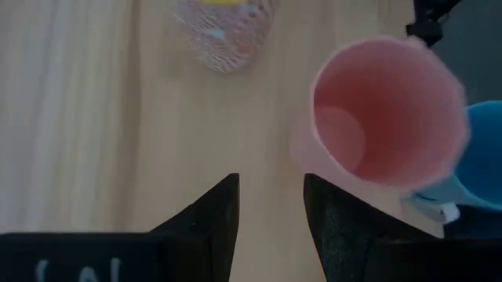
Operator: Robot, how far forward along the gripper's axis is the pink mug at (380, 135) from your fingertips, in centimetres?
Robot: Around 11.2 centimetres to go.
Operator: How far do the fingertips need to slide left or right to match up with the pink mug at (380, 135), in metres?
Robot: It's 0.100 metres to the right.
